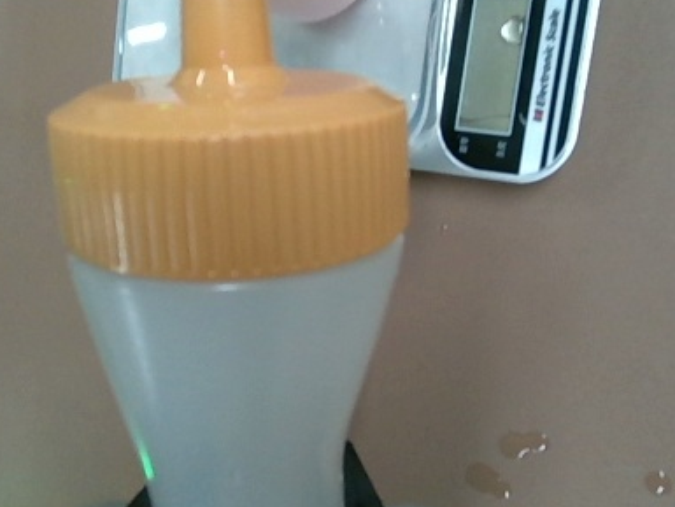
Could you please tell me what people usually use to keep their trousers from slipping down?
A belt.
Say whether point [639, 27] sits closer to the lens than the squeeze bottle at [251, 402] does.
nope
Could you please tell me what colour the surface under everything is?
Brown.
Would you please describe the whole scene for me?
A translucent bottle with a ribbed orange cap and nozzle fills much of the view, with dark gripper tips partly visible near the bottom. Behind it is a white electronic scale with a small display, and part of a rounded pink object shows at the top edge. A few drops of liquid are scattered on the brown surface.
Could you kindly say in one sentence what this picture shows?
It shows a close view of a translucent bottle with an orange cap in front of an electronic scale on a brown surface with some drops of liquid.
